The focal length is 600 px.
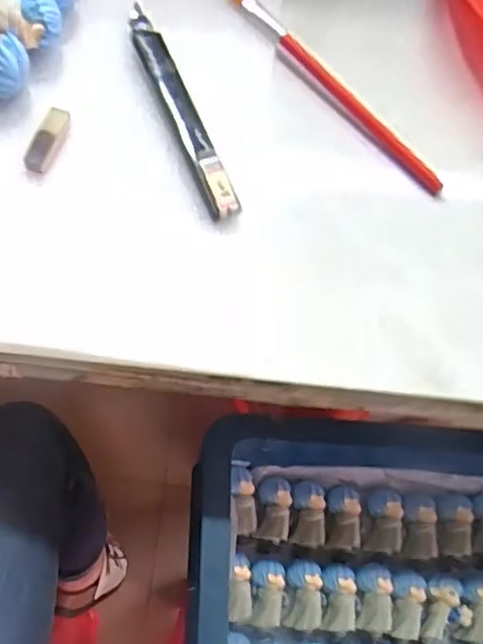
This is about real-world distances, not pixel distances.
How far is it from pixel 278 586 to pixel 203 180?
308 mm

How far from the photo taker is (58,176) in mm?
326

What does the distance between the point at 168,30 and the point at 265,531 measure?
0.347m

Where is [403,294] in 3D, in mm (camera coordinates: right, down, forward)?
(77, -8, 339)

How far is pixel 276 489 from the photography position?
0.491 m

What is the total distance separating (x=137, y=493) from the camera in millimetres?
1002

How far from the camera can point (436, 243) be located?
357mm

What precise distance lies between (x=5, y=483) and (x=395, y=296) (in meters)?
0.316

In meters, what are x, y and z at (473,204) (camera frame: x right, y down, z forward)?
(0.115, -0.054, 0.374)

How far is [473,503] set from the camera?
53.8 cm

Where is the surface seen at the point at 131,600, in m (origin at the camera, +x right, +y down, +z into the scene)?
(-0.185, 0.474, 0.935)

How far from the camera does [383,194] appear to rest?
359mm

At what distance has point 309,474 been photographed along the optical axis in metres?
0.503

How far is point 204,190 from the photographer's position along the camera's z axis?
33.4 cm

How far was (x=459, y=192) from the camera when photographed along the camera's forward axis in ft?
1.230

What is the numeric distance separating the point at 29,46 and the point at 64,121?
46 mm
